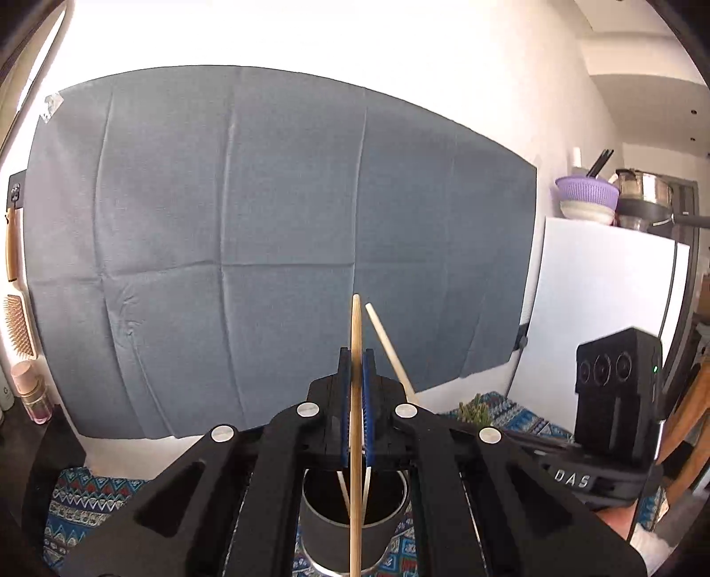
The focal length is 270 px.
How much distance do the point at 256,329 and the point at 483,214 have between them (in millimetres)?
524

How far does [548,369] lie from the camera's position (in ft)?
2.29

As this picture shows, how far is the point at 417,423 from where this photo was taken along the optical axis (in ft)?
0.24

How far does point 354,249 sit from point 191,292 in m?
0.26

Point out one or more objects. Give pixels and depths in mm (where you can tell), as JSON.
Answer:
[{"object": "pale wooden chopstick", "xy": [355, 320]}, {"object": "dark round holder", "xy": [320, 533]}, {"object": "grey cloth", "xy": [275, 249], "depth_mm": 377}, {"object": "white fridge", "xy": [599, 311]}]

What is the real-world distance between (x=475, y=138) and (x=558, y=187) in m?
0.41

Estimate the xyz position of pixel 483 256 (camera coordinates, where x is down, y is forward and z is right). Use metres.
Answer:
(-0.076, 0.583, 0.300)

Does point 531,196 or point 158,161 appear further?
point 531,196

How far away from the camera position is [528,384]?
764 mm

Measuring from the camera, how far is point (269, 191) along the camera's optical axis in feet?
1.16

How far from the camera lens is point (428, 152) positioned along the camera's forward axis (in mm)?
451

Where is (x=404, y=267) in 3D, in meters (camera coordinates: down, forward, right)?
(-0.038, 0.485, 0.090)

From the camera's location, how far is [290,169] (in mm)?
357

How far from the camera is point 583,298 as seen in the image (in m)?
0.59

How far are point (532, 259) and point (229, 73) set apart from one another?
0.88 m

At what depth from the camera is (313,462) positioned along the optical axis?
0.216 feet

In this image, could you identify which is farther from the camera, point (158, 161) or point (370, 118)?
point (370, 118)

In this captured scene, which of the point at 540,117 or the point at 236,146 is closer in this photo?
the point at 236,146
